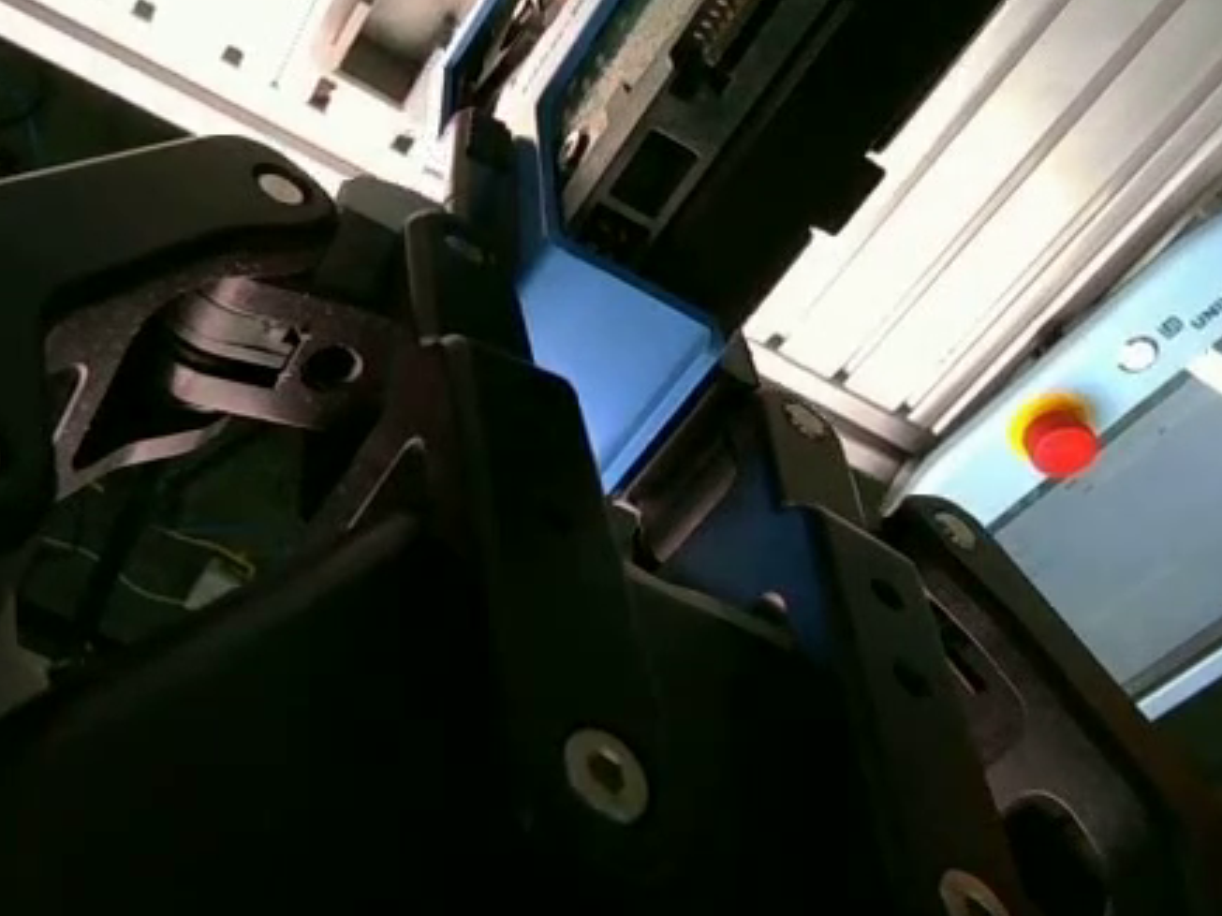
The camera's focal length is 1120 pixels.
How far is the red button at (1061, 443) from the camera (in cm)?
47.3
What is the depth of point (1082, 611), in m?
0.568
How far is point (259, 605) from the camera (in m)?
0.073
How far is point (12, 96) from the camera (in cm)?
134.6
